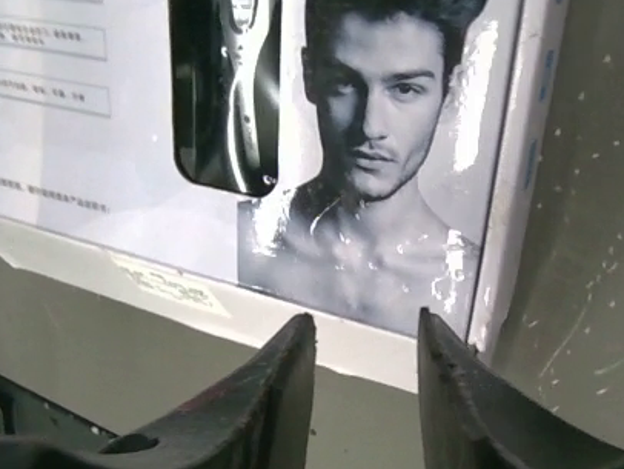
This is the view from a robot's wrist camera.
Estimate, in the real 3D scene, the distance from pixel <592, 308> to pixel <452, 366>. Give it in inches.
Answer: 6.0 inches
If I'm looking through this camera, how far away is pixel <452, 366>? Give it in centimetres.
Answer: 10.4 centimetres
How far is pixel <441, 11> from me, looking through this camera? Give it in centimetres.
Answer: 16.4 centimetres
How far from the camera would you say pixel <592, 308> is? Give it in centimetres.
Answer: 23.0 centimetres
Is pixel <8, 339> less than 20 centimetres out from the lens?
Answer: no
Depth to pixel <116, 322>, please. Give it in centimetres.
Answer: 37.4 centimetres
